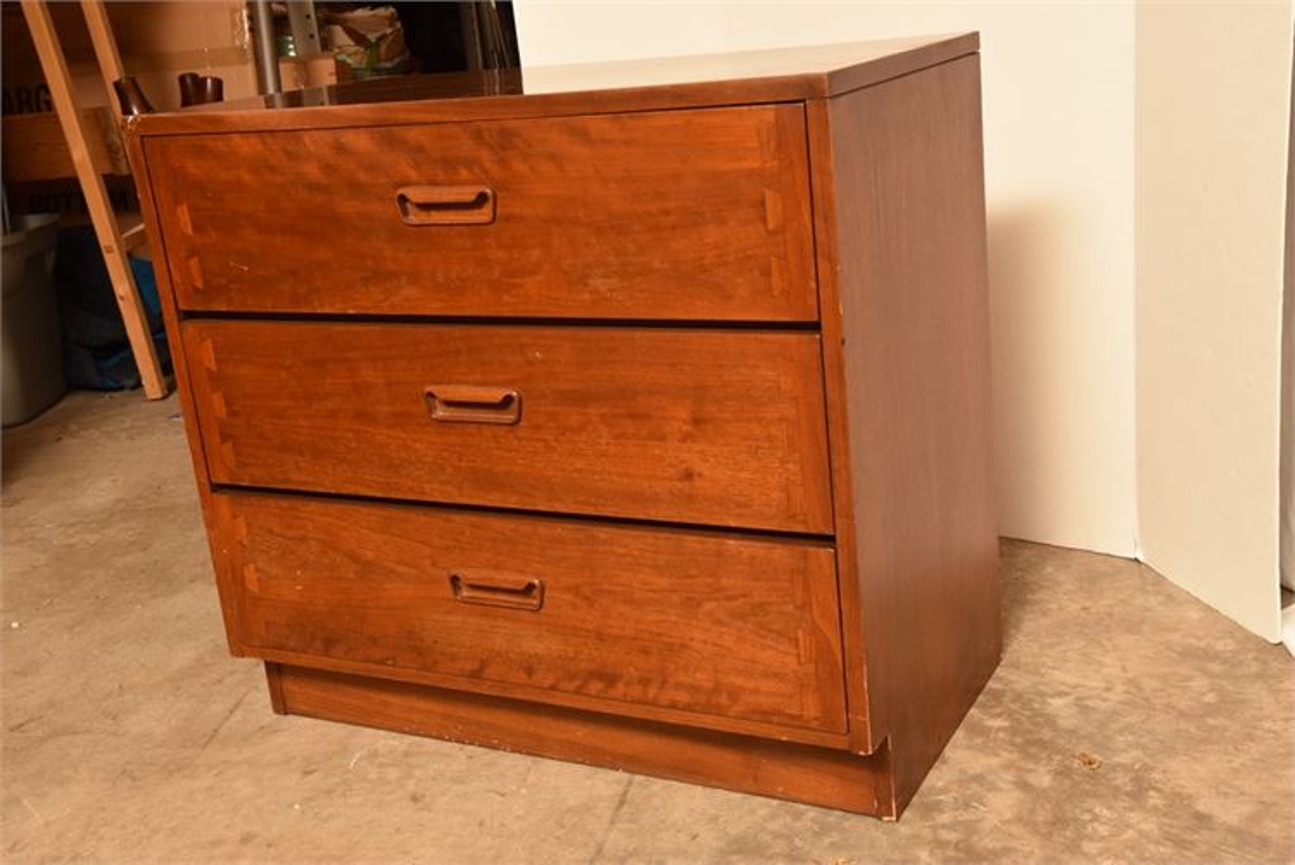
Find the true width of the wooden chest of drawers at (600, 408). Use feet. 3
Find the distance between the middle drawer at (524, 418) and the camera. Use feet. 9
